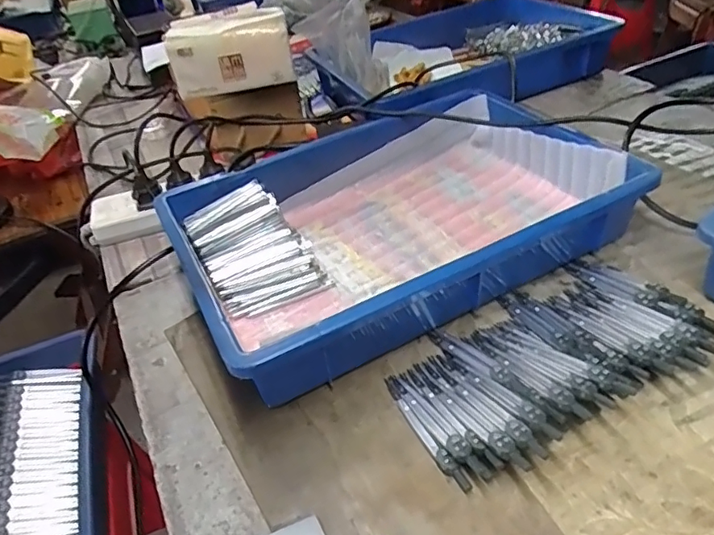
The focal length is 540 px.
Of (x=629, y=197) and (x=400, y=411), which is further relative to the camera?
(x=629, y=197)

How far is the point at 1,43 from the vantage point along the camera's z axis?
0.965m

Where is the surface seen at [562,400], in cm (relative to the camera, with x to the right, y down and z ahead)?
(14.6, 9.4, 37.9)

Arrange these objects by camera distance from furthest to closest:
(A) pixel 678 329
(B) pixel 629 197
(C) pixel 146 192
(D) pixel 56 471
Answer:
(C) pixel 146 192 → (D) pixel 56 471 → (B) pixel 629 197 → (A) pixel 678 329

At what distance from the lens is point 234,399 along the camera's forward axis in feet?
1.453

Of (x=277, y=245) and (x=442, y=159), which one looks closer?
(x=277, y=245)

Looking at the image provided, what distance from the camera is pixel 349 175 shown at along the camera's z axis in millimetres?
645

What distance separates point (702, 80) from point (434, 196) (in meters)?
0.727

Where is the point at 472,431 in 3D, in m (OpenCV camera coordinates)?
(0.082, 0.116, 0.380)

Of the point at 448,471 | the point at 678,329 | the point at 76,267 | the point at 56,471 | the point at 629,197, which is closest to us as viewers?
the point at 448,471

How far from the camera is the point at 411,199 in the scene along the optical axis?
63.3 cm

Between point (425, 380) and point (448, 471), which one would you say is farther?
point (425, 380)

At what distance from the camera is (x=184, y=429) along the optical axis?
42.9cm

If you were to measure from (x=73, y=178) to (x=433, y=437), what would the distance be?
81.3cm

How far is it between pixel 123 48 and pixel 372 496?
3.514 feet

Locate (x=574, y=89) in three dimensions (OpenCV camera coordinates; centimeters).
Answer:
(31.9, -26.1, 78.4)

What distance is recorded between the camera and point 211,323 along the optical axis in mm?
417

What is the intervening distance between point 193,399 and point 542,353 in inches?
11.34

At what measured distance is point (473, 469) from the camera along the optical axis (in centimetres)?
36.7

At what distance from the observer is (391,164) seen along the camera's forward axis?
2.185 ft

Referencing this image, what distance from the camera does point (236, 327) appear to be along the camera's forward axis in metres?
0.502

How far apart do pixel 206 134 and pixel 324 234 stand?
0.223 meters

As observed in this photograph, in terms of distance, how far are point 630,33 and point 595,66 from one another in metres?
1.456
